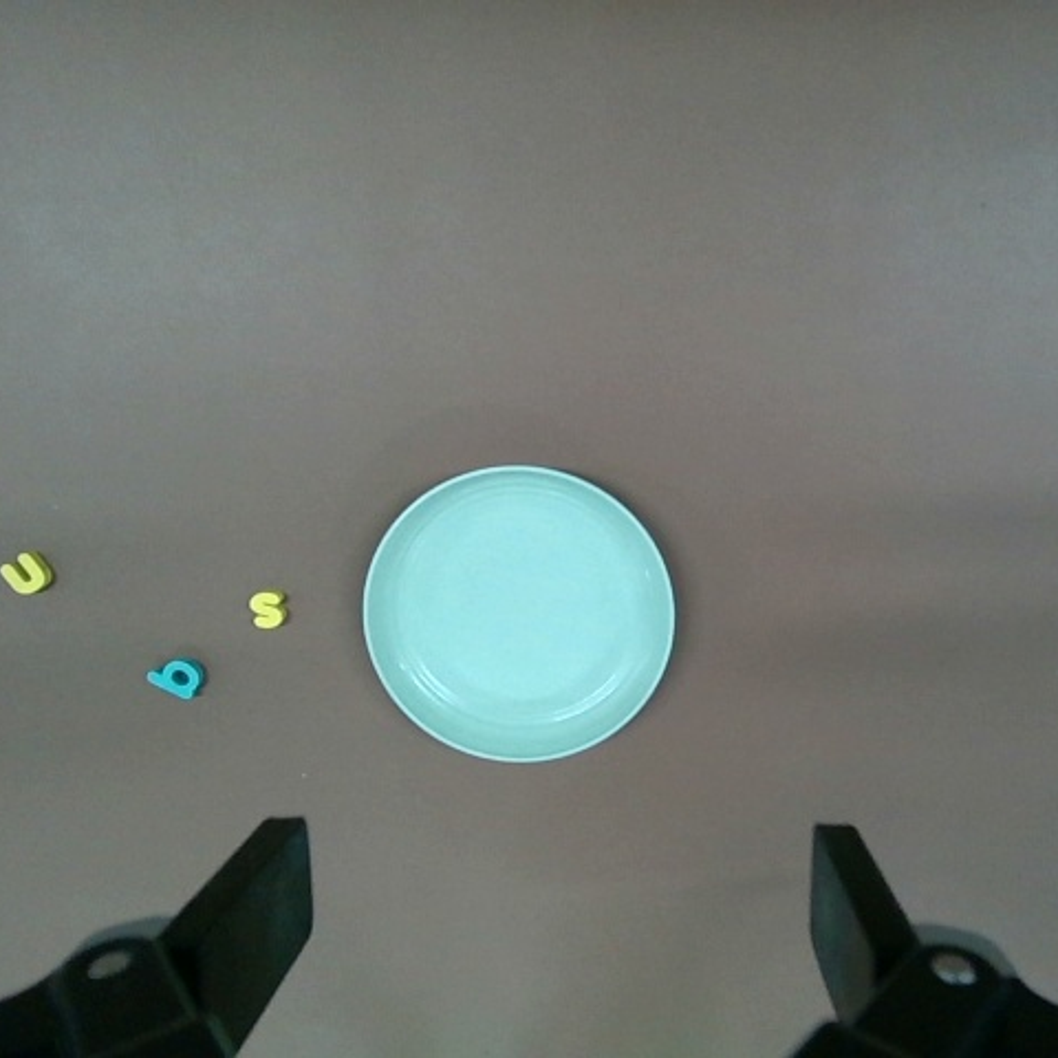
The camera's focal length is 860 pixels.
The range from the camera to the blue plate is 56.0 cm.
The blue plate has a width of 19.6 cm.
